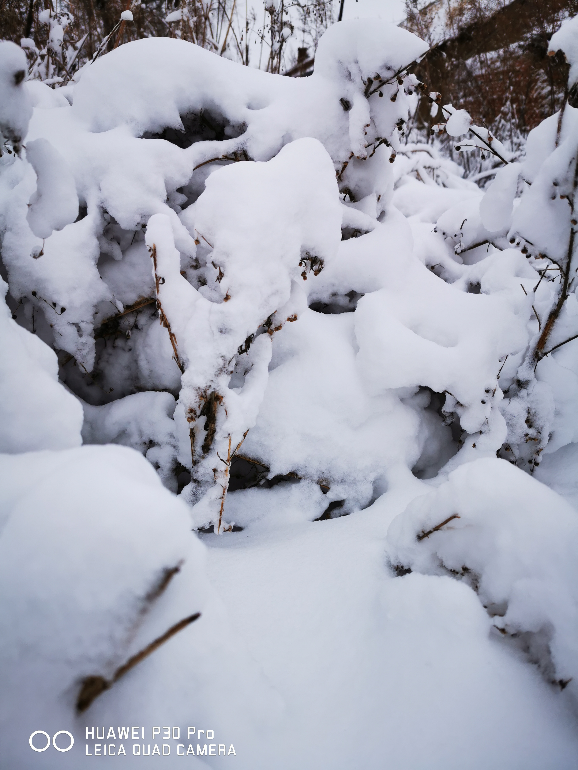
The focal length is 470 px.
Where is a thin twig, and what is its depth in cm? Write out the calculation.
Location: (105, 684)
Opposite edges: (76, 703), (199, 612)
Apparent span = sqrt((199 - 76)**2 + (703 - 612)**2) = 153 px
Actual span ~ 9.9 cm
Distance = focal length * actual span / apparent span = 470 * 9.9 / 153 = 30.4 cm
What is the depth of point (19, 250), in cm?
54.2
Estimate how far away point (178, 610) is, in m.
0.32
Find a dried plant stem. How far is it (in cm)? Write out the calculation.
Location: (162, 314)
Opposite edges: (153, 243), (181, 373)
Apparent span = sqrt((181 - 153)**2 + (373 - 243)**2) = 133 px
Actual span ~ 15.1 cm
Distance = focal length * actual span / apparent span = 470 * 15.1 / 133 = 53.4 cm
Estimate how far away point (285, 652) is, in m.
0.41
